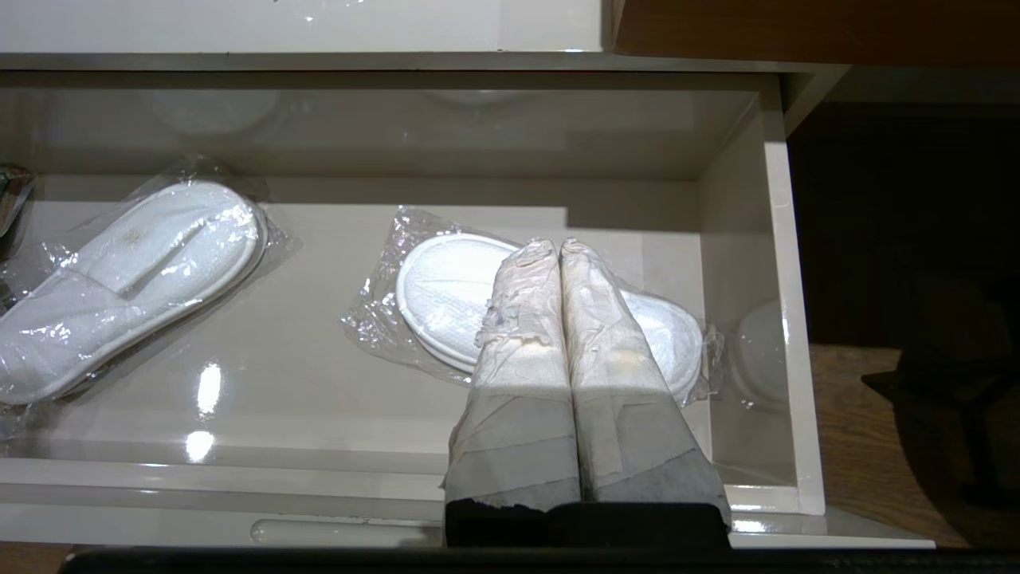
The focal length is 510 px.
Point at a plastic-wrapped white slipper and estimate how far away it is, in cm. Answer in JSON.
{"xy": [182, 245], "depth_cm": 46.2}
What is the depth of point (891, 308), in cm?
88.1
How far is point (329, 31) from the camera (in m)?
0.332
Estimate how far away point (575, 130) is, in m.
0.418
